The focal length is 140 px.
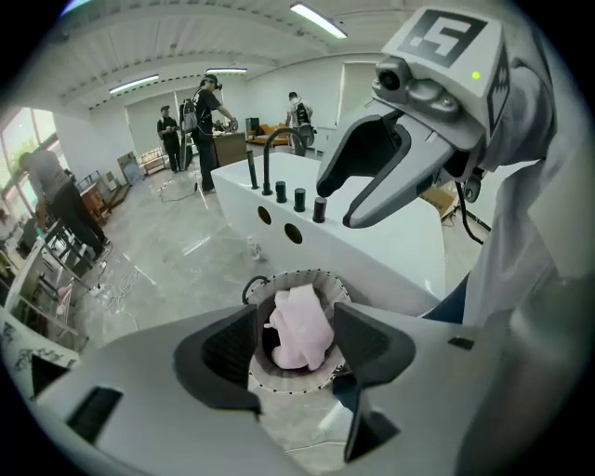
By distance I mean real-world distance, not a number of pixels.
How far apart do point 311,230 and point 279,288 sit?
0.948ft

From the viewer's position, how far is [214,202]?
1.702 meters

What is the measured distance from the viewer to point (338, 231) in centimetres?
47.9

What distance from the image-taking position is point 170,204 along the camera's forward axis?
67.49 inches

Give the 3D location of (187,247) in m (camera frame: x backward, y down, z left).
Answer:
(-1.126, 0.098, 1.041)

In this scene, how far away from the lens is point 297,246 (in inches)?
25.66

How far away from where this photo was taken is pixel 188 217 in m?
1.471

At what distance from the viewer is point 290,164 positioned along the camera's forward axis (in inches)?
41.19

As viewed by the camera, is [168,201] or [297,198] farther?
[168,201]

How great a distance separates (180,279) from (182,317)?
0.323 meters

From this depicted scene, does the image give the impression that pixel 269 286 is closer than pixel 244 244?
Yes

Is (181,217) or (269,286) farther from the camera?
(181,217)

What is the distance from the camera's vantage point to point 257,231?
2.847 ft

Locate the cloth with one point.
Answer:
(299, 330)

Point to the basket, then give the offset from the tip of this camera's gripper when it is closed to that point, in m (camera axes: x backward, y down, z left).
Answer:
(307, 276), offset (-0.459, 0.109, -0.032)

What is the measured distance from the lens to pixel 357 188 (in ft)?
2.561

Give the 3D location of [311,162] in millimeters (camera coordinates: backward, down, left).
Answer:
(-1115, -645, -122)

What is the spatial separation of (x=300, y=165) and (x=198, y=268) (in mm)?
1163

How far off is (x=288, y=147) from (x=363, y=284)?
3956 millimetres
